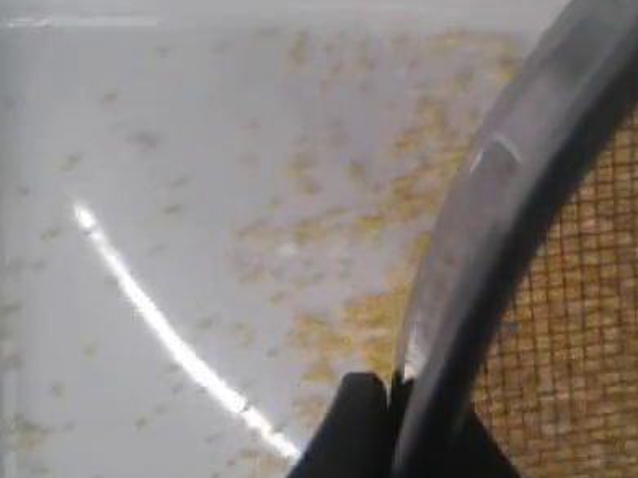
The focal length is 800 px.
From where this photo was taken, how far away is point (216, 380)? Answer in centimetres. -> 18.0 cm
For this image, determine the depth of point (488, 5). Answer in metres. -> 0.158 m
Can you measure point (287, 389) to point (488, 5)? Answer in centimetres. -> 9.3 cm
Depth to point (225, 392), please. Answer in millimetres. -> 181 mm
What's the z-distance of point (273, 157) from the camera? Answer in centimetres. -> 16.8 cm
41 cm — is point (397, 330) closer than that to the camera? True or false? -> true
